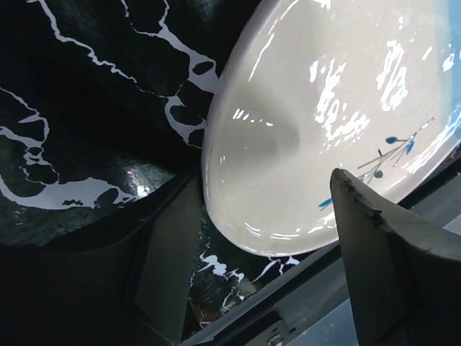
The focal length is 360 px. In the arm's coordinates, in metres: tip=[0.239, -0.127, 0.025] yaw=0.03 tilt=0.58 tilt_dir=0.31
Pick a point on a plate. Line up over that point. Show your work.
Plate: pixel (394, 31)
Spot straight below the gripper: (257, 160)
Gap right in the image ≈ 0.070 m
Gap up in the image ≈ 0.044 m
Image right, in the arm's axes = (cos(yaw), sin(yaw)) = (cos(0.03), sin(0.03)) = (1.000, 0.030)
Image up, in the arm's axes = (-sin(yaw), cos(yaw)) = (-0.030, 1.000)
Move = gap right · image right + gap up · image up = 0.070 · (1.000, 0.030) + 0.044 · (-0.030, 1.000) = (0.069, 0.046) m
Target = tip + move = (0.239, -0.127) + (0.069, 0.046) = (0.308, -0.081) m
Distance to move = √(0.069² + 0.046²) = 0.083 m
Lined up before moving (within 0.02 m)? 0.083 ≥ 0.02, so no
